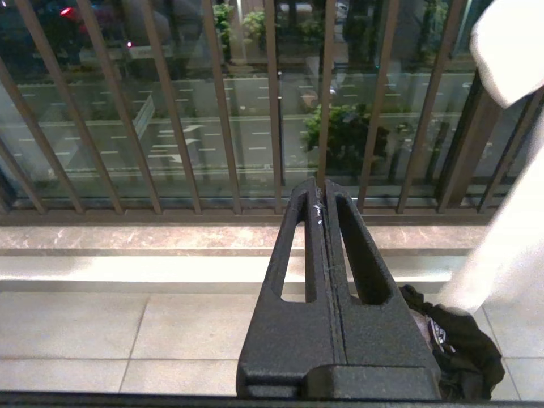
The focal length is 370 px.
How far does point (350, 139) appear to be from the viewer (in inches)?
38.61

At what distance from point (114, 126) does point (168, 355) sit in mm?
711

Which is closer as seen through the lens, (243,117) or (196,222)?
(243,117)

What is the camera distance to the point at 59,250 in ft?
3.806

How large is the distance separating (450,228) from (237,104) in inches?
29.35

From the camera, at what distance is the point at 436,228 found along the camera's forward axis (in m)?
1.131

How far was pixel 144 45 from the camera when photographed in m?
0.819

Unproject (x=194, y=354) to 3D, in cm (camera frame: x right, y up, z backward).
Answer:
(-24.3, -47.4, -117.1)

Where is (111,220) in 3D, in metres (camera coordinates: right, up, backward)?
(-0.500, -0.052, -1.176)

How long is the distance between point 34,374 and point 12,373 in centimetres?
7.2

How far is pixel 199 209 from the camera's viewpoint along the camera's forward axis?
114.1 centimetres

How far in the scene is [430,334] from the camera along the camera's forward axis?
32.20 inches

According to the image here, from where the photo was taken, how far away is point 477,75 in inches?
32.92

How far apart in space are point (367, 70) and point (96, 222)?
3.023ft

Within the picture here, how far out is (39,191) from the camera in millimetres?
1182

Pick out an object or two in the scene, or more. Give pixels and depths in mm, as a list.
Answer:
- floor tiles (93, 328): 1249 mm
- balustrade (178, 114): 930 mm

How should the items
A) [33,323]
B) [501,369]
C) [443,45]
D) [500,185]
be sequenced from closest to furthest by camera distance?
[501,369] → [443,45] → [500,185] → [33,323]

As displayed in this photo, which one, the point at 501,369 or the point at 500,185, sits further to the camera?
the point at 500,185
